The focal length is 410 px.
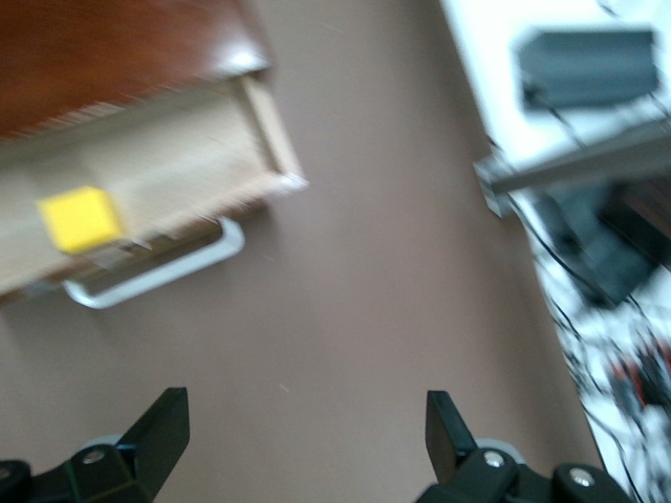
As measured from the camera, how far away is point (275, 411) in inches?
22.90

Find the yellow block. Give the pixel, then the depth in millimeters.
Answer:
(80, 219), 370 millimeters

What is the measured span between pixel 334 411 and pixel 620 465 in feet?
1.41

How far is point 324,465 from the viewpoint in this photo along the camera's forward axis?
0.60 meters

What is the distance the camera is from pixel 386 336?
2.041 feet

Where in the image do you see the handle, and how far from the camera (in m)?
[158,275], 0.545 m

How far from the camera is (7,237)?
1.307ft

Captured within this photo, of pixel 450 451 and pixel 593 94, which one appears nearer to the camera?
pixel 450 451

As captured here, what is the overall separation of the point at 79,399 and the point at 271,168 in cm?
39.4

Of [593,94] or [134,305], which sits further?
[593,94]

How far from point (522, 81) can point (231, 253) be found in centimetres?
46.9

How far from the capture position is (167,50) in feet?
1.16

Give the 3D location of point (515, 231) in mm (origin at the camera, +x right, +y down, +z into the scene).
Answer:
(297, -37, 678)

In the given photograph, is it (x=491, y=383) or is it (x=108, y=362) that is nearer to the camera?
(x=108, y=362)

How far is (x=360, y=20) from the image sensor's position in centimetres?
61.7

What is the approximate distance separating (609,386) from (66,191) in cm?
74.2

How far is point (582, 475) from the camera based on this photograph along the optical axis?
0.312ft

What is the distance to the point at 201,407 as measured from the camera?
558 millimetres

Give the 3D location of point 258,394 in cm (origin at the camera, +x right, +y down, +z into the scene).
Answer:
(-11.3, 20.2, 57.6)
